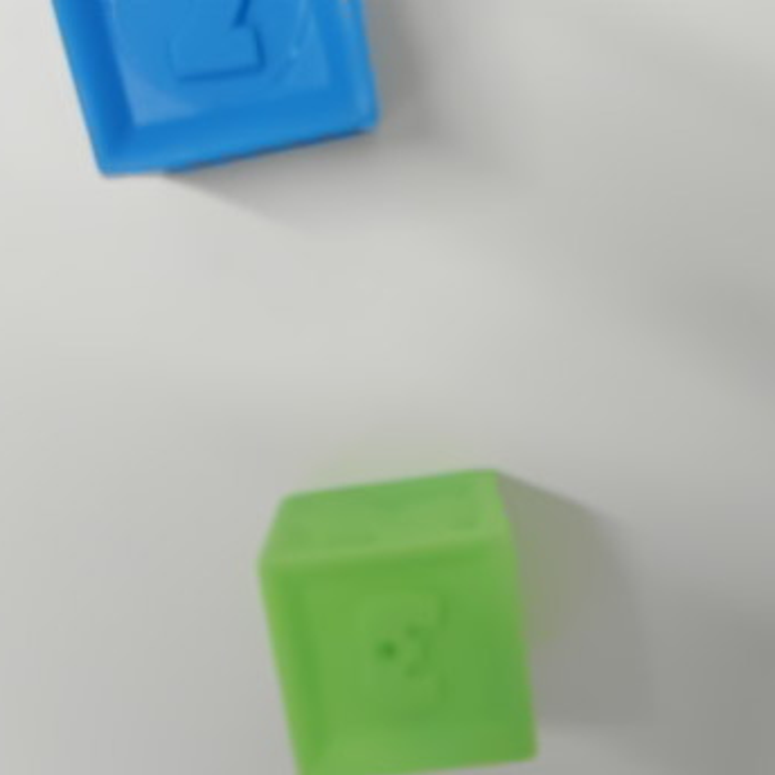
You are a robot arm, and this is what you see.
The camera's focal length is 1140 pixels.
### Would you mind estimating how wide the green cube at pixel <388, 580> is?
53 mm

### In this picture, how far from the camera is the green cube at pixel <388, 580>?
240 mm

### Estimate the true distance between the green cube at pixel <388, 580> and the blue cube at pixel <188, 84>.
103 mm

